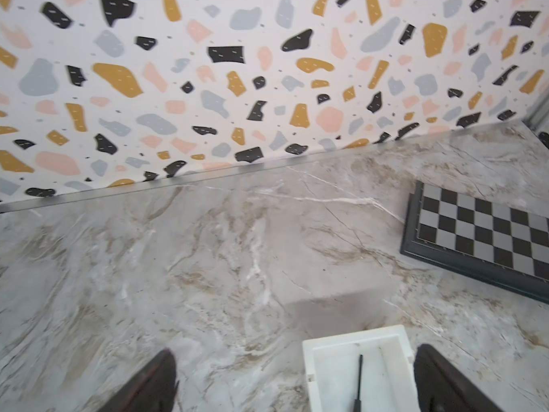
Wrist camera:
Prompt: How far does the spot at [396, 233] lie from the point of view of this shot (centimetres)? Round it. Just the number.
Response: 45

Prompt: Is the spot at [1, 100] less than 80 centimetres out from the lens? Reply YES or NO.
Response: YES

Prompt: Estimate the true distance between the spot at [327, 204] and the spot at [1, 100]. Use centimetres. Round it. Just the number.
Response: 50

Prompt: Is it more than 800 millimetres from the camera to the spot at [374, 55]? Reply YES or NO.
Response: NO

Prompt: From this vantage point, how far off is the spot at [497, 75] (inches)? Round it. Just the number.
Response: 20

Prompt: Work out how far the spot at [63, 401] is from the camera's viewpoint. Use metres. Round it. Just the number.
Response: 0.36

